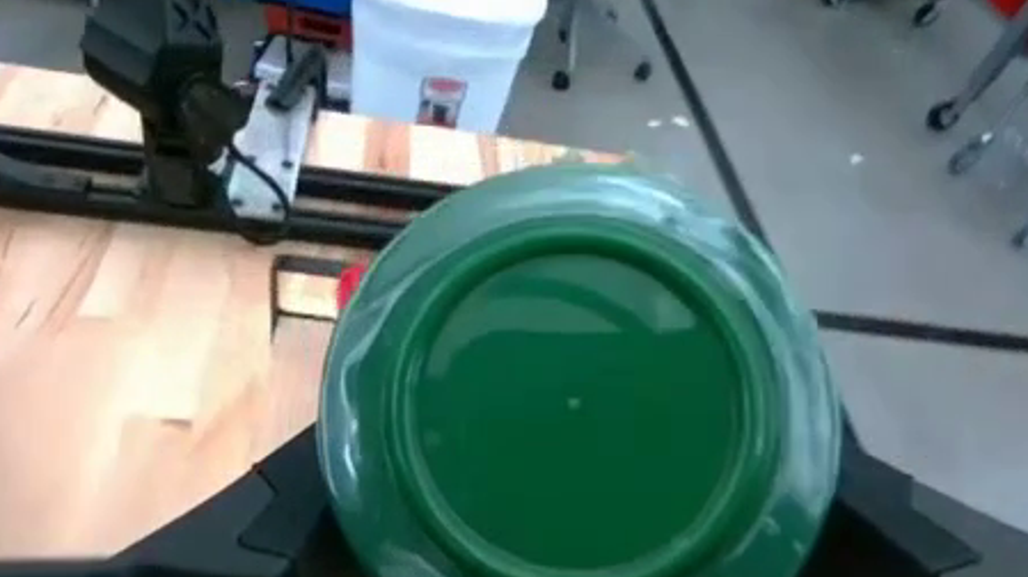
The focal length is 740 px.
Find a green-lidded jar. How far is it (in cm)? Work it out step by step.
Pixel: (582, 415)
Edges: (332, 494), (822, 358)
Size in pixels = sqrt((822 - 332)**2 + (494 - 358)**2) = 509 px
Actual size ~ 4.5 cm
Distance = focal length * actual size / size in pixels = 740 * 4.5 / 509 = 6.5 cm
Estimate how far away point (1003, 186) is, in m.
2.812
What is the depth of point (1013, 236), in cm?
257.7
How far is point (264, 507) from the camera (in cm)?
6.7
